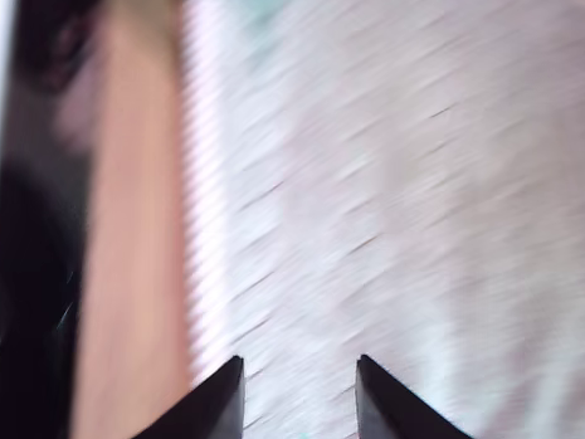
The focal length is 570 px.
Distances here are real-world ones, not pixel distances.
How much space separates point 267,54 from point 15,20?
0.314 ft

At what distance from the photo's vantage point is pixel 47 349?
179 millimetres

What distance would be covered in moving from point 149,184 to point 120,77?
0.144ft

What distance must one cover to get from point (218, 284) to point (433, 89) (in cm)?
14.5

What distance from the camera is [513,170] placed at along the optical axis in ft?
0.908

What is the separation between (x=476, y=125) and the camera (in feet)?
0.908

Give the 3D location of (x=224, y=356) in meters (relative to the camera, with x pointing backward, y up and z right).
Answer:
(-0.195, -0.048, -0.024)

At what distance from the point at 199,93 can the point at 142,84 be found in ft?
0.071

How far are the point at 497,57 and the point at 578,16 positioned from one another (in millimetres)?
78

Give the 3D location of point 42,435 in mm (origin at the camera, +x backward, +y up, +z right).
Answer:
(-170, -66, -76)

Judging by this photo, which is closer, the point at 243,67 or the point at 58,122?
the point at 58,122

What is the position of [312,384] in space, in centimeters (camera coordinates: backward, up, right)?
(-20.3, -6.0, 0.7)

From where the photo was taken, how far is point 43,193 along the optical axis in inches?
7.64

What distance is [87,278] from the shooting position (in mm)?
189

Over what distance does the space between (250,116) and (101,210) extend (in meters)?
0.071

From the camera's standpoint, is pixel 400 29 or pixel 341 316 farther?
pixel 400 29

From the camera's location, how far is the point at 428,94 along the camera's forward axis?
0.272 meters

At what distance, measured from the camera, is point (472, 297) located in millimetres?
242

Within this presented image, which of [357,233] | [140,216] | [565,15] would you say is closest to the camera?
[140,216]

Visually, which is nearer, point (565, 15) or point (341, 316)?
point (341, 316)

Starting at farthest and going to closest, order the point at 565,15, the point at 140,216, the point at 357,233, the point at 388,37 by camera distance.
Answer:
the point at 565,15 > the point at 388,37 > the point at 357,233 > the point at 140,216

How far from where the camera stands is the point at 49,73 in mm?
210

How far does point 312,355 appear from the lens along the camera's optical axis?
0.207 metres
